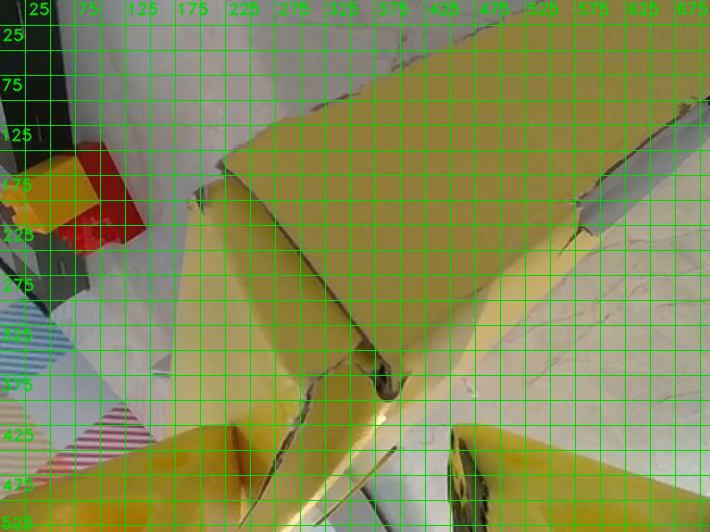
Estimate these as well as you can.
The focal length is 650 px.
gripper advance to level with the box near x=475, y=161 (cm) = 1
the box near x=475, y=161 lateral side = right
